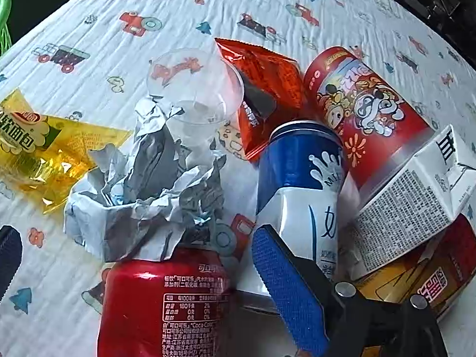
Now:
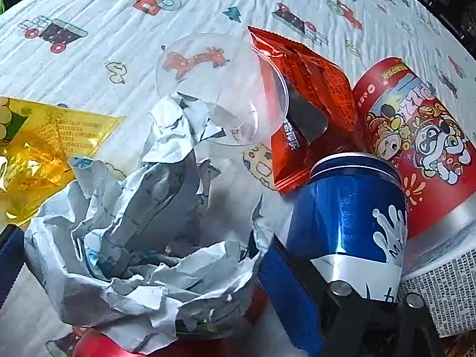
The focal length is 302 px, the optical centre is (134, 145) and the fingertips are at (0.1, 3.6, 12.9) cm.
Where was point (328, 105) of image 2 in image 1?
[278, 91]
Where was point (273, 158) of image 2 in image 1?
[242, 136]
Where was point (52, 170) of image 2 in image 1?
[78, 171]
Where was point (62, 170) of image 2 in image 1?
[86, 170]
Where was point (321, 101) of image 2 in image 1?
[272, 88]
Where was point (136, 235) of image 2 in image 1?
[143, 186]
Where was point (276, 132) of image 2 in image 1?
[240, 115]
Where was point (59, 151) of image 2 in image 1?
[83, 156]
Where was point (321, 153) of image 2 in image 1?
[274, 125]
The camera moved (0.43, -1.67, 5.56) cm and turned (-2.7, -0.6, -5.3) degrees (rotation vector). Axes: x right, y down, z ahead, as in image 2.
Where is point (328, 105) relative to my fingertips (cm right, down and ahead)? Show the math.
In image 1: (278, 91)
Lens distortion: too large to triangulate
Depth by eye ≈ 13.3 cm
Right of the camera ≈ 10.1 cm
Down from the camera ≈ -2.1 cm
Offset = (right, down, depth) - fingertips = (10.1, -2.1, 13.3) - (0.1, 3.6, 12.9) = (10.0, -5.7, 0.4) cm
Between the fingers? no
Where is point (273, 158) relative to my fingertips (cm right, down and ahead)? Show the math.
In image 1: (242, 136)
Lens distortion: too large to triangulate
Depth by eye ≈ 15.6 cm
Right of the camera ≈ 7.8 cm
Down from the camera ≈ 0.7 cm
Offset = (right, down, depth) - fingertips = (7.8, 0.7, 15.6) - (0.1, 3.6, 12.9) = (7.7, -2.9, 2.7) cm
Between the fingers? no
